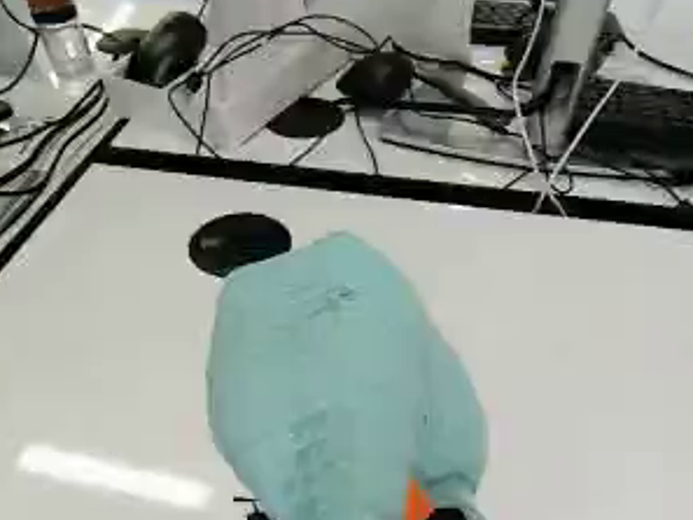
**Question:** Guess how far the surface at (206, 47) is from the lens.
**Answer:** 0.625 metres

**Question:** What's the depth of the green towel located at (341, 364) in this frame?
**Answer:** 0.130 metres

**Question:** What's the spatial distance between the green towel located at (341, 364) and the surface at (299, 490)?
**Answer:** 0.031 metres

**Question:** How much distance separates the camera from the surface at (463, 87)?
**Answer:** 0.669 metres

